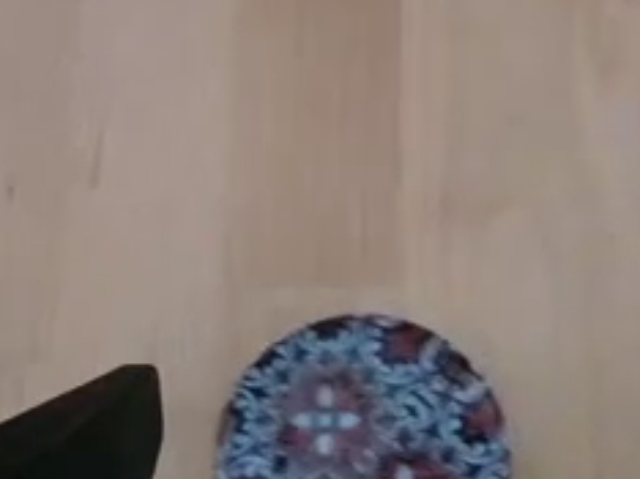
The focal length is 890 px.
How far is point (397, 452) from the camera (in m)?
0.181
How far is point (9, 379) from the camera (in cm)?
23.1
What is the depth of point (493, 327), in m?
0.231
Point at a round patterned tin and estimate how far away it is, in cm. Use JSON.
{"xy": [362, 469], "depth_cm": 18.1}
